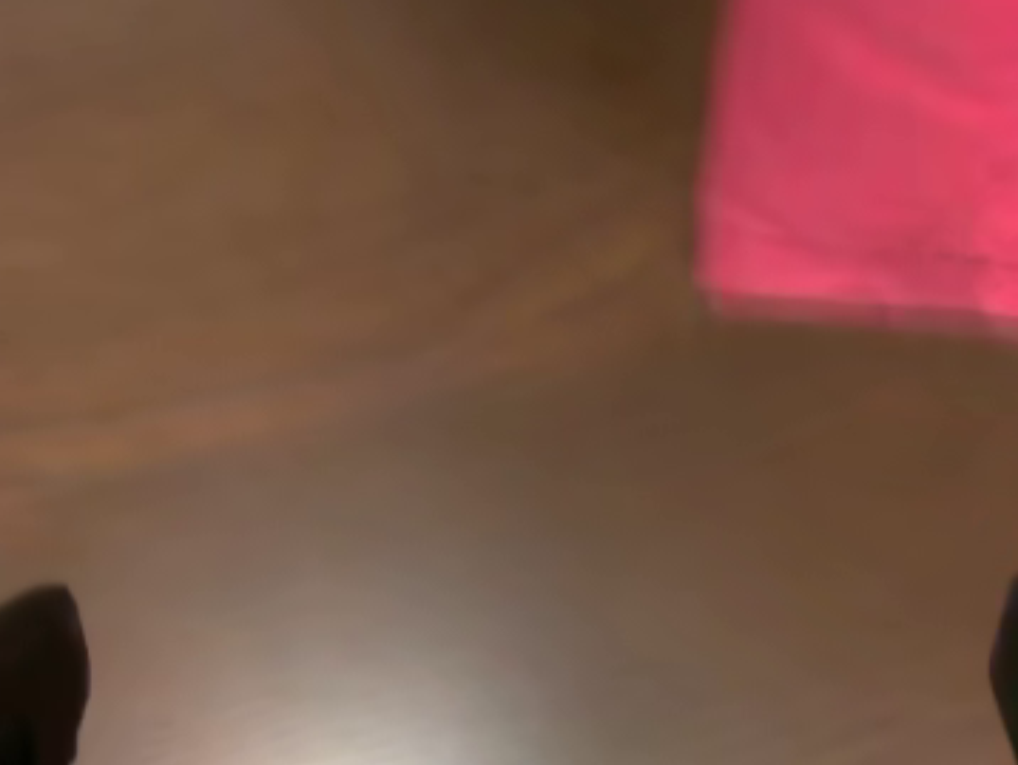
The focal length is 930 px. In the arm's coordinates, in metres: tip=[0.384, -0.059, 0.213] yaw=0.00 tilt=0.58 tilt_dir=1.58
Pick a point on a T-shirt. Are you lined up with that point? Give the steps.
T-shirt: at (996, 95)
Where the gripper would land: (537, 521)
Error right in the picture ≈ 0.162 m
Error up in the picture ≈ 0.150 m
Picture right, in the arm's axes = (cos(yaw), sin(yaw)) = (cos(0.00), sin(0.00)) = (1.000, 0.000)
Picture up, in the arm's axes = (-sin(yaw), cos(yaw)) = (0.000, 1.000)
Move = error right × picture right + error up × picture up = 0.162 × (1.000, 0.000) + 0.150 × (0.000, 1.000) = (0.162, 0.150) m
Goal = tip + move = (0.384, -0.059) + (0.162, 0.150) = (0.546, 0.091) m
Length of the move = √(0.162² + 0.150²) = 0.221 m
Lined up (within 0.02 m)? 0.221 ≥ 0.02, so no
